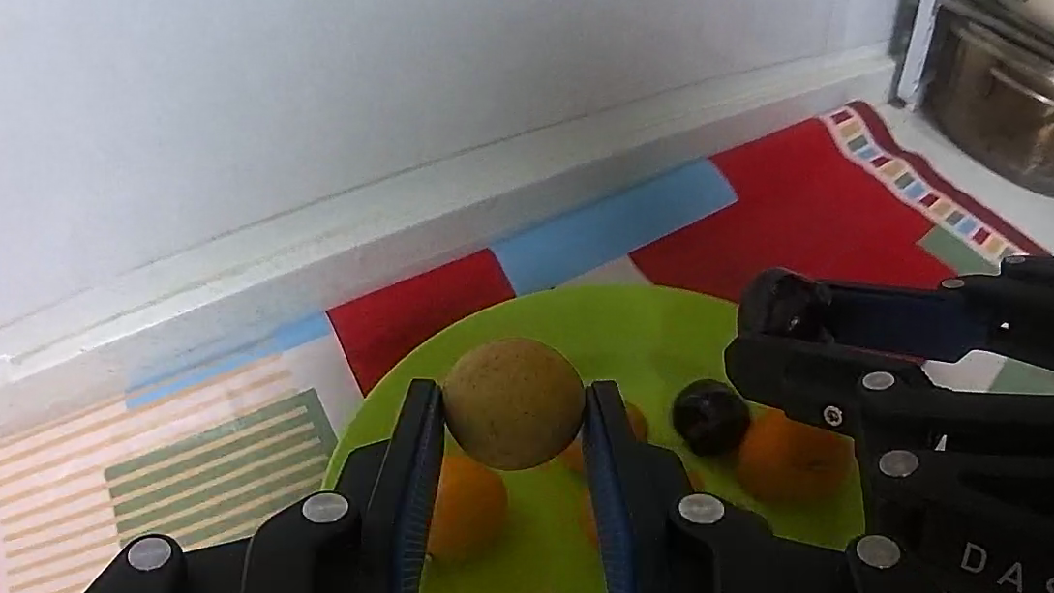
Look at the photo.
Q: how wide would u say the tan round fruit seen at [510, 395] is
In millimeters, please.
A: About 26 millimeters
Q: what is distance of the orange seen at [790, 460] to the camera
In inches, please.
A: About 6.8 inches
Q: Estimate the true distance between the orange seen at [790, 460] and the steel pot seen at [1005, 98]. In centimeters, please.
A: About 40.3 centimeters
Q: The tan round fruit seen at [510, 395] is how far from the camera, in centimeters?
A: About 10.5 centimeters
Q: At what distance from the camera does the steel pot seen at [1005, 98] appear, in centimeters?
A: About 34.8 centimeters
